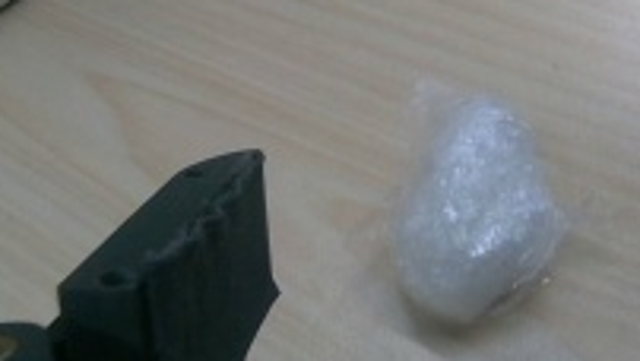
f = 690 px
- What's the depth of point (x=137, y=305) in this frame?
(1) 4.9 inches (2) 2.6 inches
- (2) 2.6 inches
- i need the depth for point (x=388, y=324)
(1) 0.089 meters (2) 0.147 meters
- (2) 0.147 meters
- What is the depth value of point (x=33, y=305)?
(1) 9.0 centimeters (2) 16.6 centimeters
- (2) 16.6 centimeters
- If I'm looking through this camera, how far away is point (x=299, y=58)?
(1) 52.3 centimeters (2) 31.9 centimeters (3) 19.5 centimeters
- (3) 19.5 centimeters
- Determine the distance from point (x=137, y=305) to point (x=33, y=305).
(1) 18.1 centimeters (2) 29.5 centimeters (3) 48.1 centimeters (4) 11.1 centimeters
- (4) 11.1 centimeters
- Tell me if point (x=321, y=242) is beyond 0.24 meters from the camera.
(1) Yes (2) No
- (2) No
